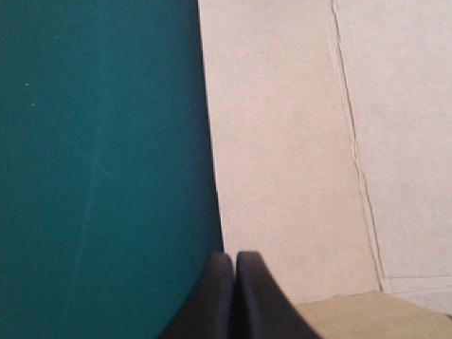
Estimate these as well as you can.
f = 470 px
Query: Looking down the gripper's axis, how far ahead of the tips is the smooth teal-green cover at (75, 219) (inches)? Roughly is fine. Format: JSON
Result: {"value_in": 7}
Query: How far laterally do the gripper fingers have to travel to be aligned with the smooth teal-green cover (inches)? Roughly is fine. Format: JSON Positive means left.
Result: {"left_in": 4}
